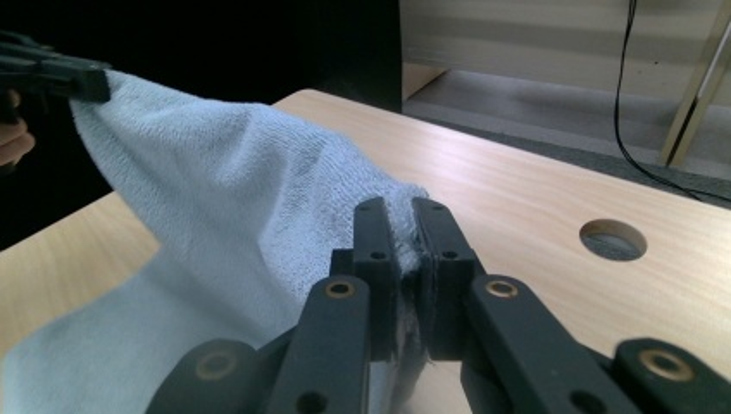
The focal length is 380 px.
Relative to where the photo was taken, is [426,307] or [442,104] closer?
[426,307]

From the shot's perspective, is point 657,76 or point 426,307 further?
point 657,76

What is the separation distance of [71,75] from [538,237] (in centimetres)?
38.7

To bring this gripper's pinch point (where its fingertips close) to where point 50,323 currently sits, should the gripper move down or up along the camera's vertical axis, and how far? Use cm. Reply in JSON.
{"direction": "down", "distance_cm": 10.4}

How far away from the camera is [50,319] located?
0.372 m

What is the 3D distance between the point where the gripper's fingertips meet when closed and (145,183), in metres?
0.214

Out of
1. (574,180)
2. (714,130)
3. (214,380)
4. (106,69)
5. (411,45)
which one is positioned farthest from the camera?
(411,45)

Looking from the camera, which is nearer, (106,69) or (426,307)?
(426,307)

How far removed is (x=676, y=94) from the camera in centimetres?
115.2

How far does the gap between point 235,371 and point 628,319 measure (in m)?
0.303

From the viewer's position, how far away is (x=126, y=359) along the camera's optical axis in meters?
0.315

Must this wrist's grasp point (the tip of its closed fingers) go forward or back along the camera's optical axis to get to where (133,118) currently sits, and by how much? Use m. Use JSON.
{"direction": "forward", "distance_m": 0.139}

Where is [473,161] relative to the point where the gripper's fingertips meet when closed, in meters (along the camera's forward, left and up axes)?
(0.323, -0.117, 0.059)

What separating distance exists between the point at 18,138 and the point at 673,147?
1.616 metres

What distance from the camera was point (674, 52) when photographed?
3.578 ft

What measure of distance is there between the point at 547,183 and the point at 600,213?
59 millimetres

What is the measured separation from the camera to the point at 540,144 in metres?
1.477

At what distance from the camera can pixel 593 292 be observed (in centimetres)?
28.6

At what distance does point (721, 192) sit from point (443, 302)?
1525mm

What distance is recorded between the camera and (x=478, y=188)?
1.307 ft

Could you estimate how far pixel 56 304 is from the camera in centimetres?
38.7

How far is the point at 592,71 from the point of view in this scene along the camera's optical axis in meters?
1.260

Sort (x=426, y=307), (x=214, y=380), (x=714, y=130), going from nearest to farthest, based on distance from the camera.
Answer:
(x=214, y=380), (x=426, y=307), (x=714, y=130)

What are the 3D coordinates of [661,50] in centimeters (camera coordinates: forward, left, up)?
(110.8, -88.3, 46.4)

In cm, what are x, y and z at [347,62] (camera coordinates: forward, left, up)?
(121.8, 5.7, 46.7)

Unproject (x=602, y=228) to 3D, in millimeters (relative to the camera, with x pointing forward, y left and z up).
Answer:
(331, -211, -20)

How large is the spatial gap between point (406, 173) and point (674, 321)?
10.83 inches
